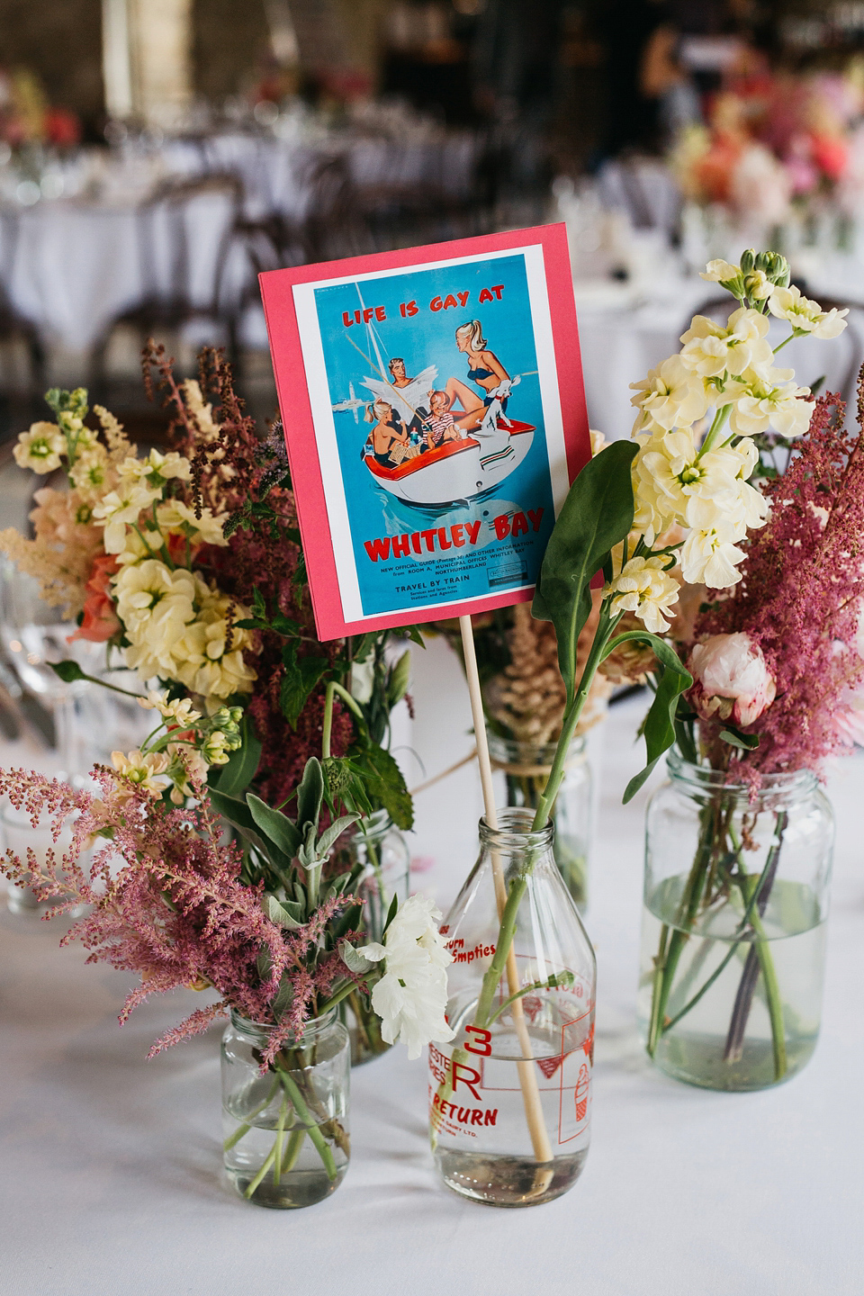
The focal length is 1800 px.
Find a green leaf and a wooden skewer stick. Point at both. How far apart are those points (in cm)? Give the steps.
Green leaf: at (584, 547), depth ≈ 78.7 cm
Wooden skewer stick: at (501, 901), depth ≈ 81.3 cm
Difference in the image plane ≈ 16.2 cm
Depth difference = 81.3 − 78.7 = 2.6 cm
Straight-line distance = √(difference in the image plane² + depth difference²) = √(16.2² + 2.6²) = 16.4 cm
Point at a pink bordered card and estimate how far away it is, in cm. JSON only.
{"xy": [427, 424], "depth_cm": 78.4}
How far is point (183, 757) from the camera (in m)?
0.781
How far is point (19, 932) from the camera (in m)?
1.070
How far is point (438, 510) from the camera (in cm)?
79.3
